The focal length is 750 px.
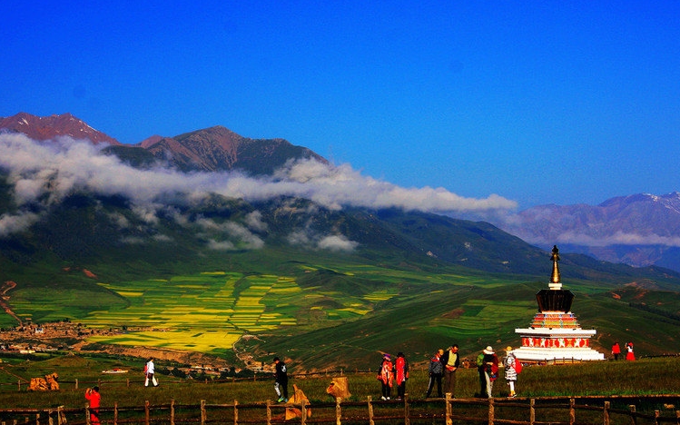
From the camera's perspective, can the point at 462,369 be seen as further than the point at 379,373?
Yes

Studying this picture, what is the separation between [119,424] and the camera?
4512 centimetres

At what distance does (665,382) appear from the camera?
154 ft

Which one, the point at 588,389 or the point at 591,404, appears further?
the point at 588,389

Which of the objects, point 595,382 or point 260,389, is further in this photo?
point 260,389

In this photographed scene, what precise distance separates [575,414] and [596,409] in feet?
9.98

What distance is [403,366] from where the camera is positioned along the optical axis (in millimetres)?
44324

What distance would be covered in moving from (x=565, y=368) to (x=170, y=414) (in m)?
31.5

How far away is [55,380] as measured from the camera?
69.6 m

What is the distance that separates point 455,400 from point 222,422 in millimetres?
14089

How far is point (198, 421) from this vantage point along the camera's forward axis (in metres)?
42.6

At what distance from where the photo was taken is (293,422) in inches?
1601

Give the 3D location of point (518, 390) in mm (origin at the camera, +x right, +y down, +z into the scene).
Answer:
(11084, 11078, 46931)

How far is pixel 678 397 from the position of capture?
31.4 metres

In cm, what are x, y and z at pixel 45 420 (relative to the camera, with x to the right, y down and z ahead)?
(-1919, 1355, 4875)

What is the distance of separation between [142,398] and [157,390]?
5.55m

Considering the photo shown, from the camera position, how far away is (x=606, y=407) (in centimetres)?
3254

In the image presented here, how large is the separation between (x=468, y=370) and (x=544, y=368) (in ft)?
25.5

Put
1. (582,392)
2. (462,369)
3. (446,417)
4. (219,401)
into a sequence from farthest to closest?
(462,369)
(219,401)
(582,392)
(446,417)

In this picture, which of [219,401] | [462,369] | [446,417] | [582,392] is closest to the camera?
[446,417]

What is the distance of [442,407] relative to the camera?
40.6 metres

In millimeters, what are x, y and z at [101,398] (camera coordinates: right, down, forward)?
(-18689, 14548, 58573)

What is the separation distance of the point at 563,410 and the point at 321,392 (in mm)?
18920
